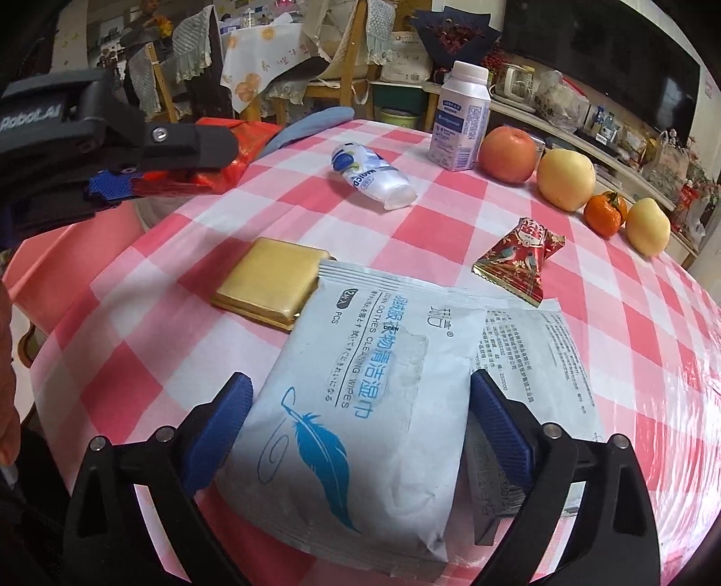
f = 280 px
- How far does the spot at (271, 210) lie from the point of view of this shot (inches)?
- 8.6 in
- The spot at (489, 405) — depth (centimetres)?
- 8.8 cm
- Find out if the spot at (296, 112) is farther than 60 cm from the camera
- yes
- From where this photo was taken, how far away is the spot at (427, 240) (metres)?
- 0.202 m
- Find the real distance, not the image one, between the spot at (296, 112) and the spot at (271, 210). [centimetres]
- 150.9 cm
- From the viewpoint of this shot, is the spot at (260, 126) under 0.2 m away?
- yes
